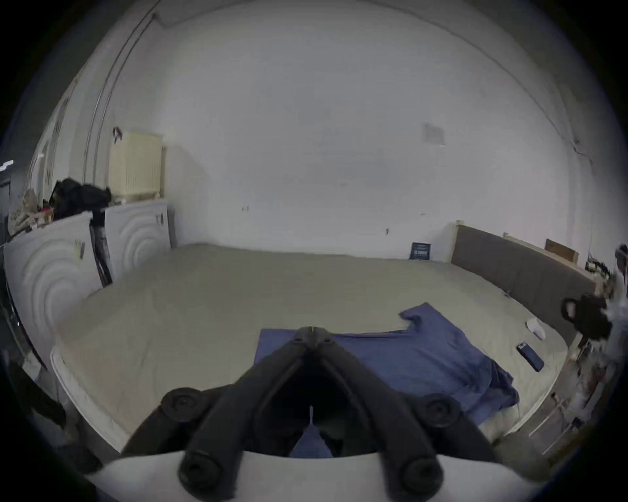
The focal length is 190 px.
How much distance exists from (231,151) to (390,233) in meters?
1.246

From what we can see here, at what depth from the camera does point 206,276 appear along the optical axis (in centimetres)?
72.0

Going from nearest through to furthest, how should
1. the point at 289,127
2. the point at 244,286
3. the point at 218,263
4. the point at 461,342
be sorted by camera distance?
the point at 461,342, the point at 244,286, the point at 218,263, the point at 289,127

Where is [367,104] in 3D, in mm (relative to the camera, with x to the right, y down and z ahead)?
(365, -1014, 983)

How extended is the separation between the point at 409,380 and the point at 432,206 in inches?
49.76

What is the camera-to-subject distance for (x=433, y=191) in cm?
115.4

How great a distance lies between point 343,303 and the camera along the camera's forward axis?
0.643 meters

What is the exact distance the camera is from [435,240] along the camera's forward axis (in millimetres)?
1259

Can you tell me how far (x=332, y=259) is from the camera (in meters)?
1.127

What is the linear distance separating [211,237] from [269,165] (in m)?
0.656

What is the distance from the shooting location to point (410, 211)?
47.12 inches

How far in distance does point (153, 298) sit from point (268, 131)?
44.77 inches

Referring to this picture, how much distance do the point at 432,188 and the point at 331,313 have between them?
1206mm

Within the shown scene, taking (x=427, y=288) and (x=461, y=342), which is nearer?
(x=461, y=342)

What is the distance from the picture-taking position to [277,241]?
4.074 ft

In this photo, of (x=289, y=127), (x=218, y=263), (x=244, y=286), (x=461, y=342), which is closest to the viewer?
(x=461, y=342)

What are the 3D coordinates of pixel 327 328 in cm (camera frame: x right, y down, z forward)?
(3.8, 22.2, 50.6)

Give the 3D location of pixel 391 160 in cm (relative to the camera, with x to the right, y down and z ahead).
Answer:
(52.6, -62.4, 109.8)

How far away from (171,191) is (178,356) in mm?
1332

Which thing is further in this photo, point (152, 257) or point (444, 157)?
point (444, 157)

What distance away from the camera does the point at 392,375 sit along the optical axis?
34.4 cm

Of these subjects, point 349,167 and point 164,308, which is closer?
point 164,308

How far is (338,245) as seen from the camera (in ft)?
4.125
